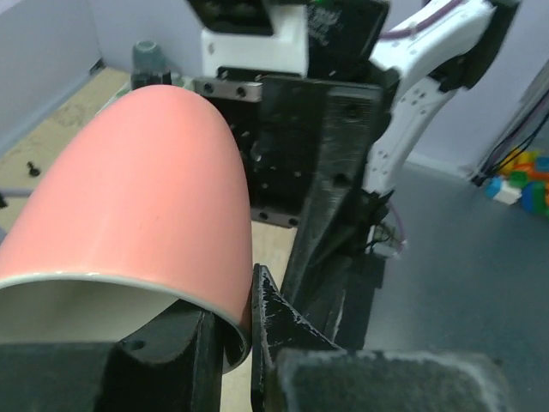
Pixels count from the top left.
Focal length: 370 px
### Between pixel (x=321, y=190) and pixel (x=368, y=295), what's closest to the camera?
pixel (x=321, y=190)

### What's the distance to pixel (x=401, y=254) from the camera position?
73.0cm

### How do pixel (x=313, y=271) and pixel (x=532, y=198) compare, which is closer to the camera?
pixel (x=313, y=271)

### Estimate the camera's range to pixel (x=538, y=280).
73.8cm

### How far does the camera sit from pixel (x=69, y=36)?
88.4cm

